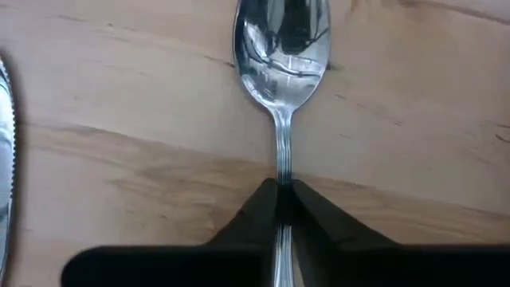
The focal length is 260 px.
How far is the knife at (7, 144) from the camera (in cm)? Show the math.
Actual span ≈ 7.0 cm
Endpoints: (7, 73), (7, 256)
Span in the image = 256 − 73 = 183 px
Depth = focal length × actual span / span in the image = 260 × 7.0 / 183 = 9.9 cm
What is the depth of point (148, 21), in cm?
10.3
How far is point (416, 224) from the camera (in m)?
0.109
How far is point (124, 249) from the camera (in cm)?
3.3
